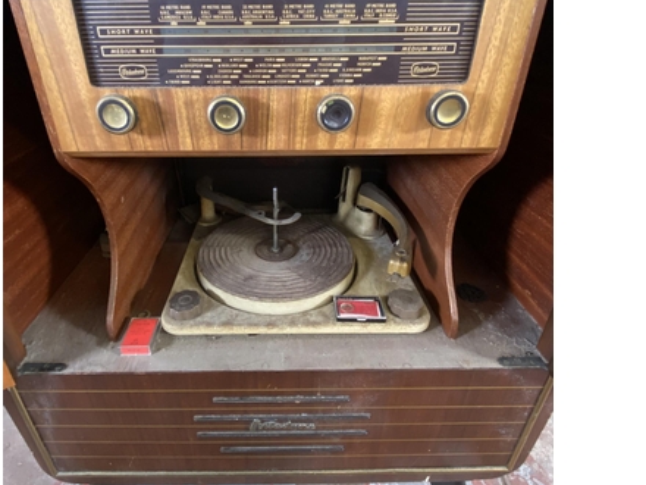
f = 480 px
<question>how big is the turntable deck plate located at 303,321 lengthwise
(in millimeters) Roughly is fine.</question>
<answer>309 mm</answer>
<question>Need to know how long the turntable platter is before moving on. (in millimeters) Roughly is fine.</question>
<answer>209 mm</answer>
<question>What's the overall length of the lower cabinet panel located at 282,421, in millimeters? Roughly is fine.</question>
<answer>593 mm</answer>
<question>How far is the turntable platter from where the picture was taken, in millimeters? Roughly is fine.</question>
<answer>636 mm</answer>
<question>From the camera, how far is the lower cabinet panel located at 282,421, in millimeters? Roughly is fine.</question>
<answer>578 mm</answer>
